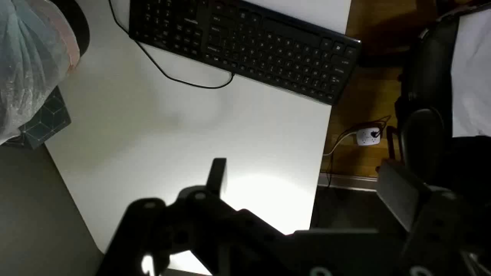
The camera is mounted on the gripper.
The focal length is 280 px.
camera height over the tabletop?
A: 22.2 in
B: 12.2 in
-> A
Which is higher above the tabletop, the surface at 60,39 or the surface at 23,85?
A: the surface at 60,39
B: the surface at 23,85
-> B
